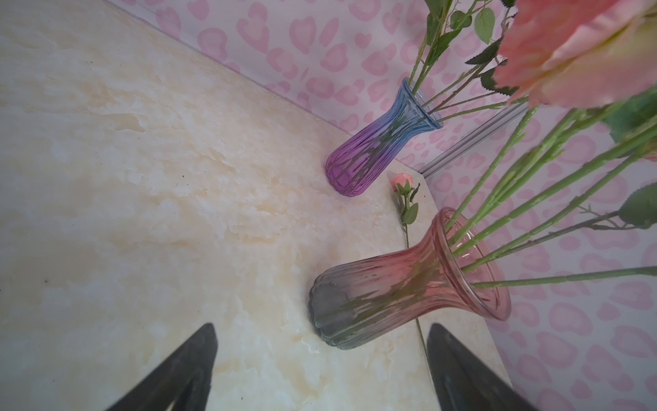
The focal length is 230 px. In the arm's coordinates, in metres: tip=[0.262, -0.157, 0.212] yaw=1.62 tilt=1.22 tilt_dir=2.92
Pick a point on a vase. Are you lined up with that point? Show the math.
Vase: pixel (370, 294)
Where the gripper would land if it went straight down: (191, 375)
Gap right in the image ≈ 0.144 m
Gap up in the image ≈ 0.069 m
Image right, in the arm's axes = (cos(yaw), sin(yaw)) = (cos(1.62), sin(1.62)) = (-0.049, 0.999)
Image up, in the arm's axes = (-sin(yaw), cos(yaw)) = (-0.999, -0.049)
Move = gap right × image right + gap up × image up = 0.144 × (-0.049, 0.999) + 0.069 × (-0.999, -0.049) = (-0.076, 0.140) m
Target = tip + move = (0.262, -0.157) + (-0.076, 0.140) = (0.186, -0.017) m
Length of the move = √((-0.076)² + 0.140²) = 0.159 m
Lined up (within 0.02 m)? 0.159 ≥ 0.02, so no
